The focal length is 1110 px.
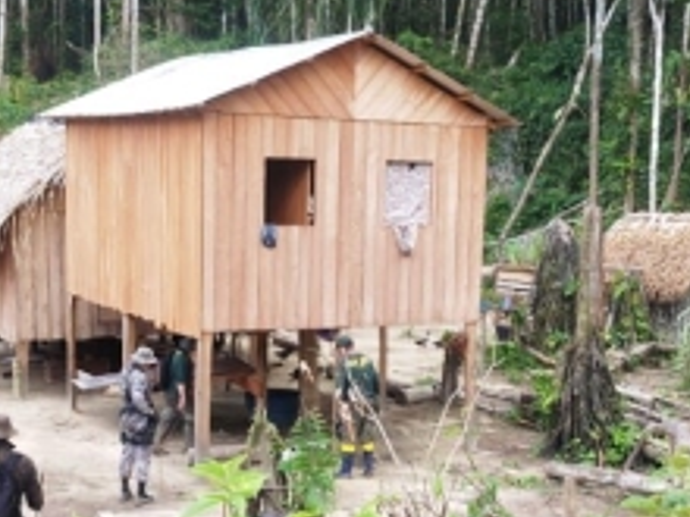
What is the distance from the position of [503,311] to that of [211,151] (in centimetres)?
777

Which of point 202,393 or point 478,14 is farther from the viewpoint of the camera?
point 478,14

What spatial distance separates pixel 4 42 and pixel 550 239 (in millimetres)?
22121

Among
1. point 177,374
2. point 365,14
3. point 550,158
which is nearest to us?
point 177,374

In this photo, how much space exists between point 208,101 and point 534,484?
481cm

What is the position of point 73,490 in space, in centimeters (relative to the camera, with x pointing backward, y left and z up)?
(-1078, 257, -218)

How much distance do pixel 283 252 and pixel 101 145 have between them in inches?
123

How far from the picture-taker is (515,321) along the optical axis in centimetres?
1669

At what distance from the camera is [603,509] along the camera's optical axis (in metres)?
10.0

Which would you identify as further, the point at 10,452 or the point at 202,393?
the point at 202,393

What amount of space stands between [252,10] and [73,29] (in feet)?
48.3

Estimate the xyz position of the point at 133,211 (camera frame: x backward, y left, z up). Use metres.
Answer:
(-12.31, 2.33, 0.53)

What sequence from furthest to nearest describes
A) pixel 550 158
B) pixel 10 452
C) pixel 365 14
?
pixel 550 158 → pixel 365 14 → pixel 10 452

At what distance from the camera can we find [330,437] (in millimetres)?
10856

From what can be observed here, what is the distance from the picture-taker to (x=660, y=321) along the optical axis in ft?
57.3

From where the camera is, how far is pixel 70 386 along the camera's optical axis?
14.0m

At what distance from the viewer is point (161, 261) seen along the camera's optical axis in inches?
462

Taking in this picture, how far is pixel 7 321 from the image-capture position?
14.7 meters

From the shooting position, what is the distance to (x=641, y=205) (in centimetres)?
2411

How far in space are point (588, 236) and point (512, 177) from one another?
16.0 m

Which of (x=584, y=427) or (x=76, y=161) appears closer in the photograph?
(x=584, y=427)

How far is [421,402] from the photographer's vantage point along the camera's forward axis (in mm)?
14795

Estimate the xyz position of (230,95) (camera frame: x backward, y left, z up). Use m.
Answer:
(-10.82, 1.12, 1.60)
